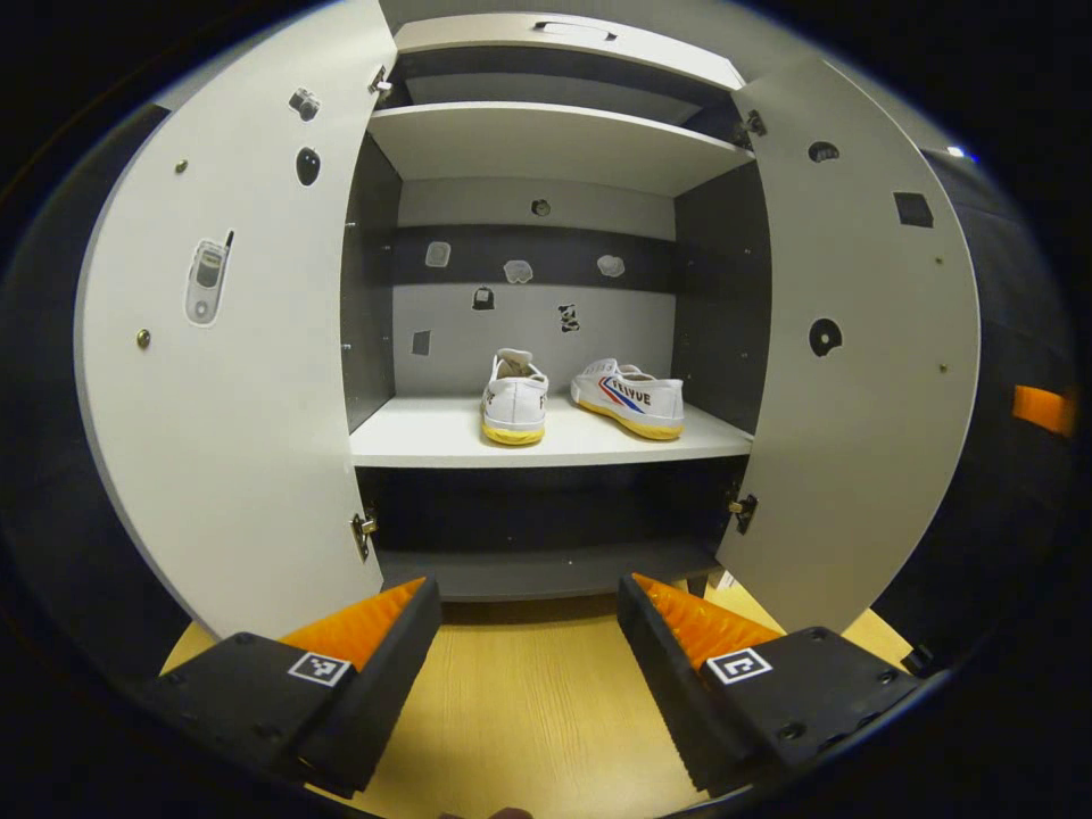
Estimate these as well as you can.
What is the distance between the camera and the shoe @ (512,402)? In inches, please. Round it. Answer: From the viewpoint of this photo, the shoe @ (512,402) is 14 in away.
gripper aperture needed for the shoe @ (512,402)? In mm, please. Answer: The physical width of the shoe @ (512,402) comes out to 67 mm.
